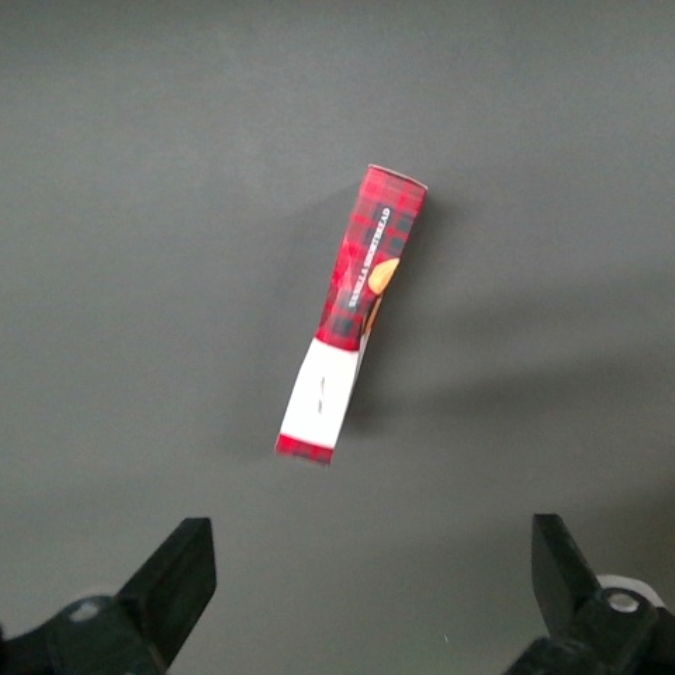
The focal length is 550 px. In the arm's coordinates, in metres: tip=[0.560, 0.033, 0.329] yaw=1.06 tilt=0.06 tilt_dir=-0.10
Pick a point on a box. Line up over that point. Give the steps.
Box: at (356, 311)
Going straight down, the gripper lands at: (383, 325)
Gap right in the picture: about -0.016 m
Gap up in the picture: about 0.029 m
Picture right, in the arm's axes = (cos(yaw), sin(yaw)) = (cos(1.06), sin(1.06)) = (0.489, 0.872)
Picture up, in the arm's axes = (-sin(yaw), cos(yaw)) = (-0.872, 0.489)
Move = gap right * picture right + gap up * picture up = -0.016 * (0.489, 0.872) + 0.029 * (-0.872, 0.489) = (-0.033, 0.000) m
Target = tip + move = (0.560, 0.033) + (-0.033, 0.000) = (0.527, 0.033) m
Distance to move = sqrt((-0.033)^2 + 0.000^2) = 0.033 m
Lined up before the move (within 0.02 m)? 0.033 >= 0.02, so no
